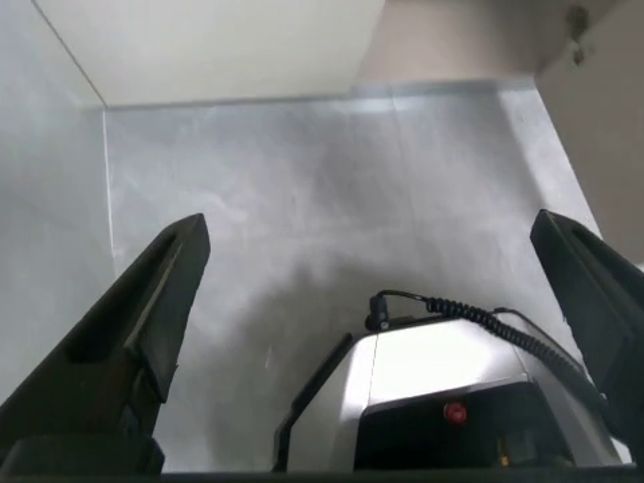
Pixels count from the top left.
Depth reading at point column 285, row 372? Give it in millimeters. -> approximately 792 mm
How much distance separates the camera from point column 430, row 345? Give it in millimeters. -> approximately 578 mm
depth from camera for point column 258, row 216
Give it in millimeters. -> approximately 843 mm
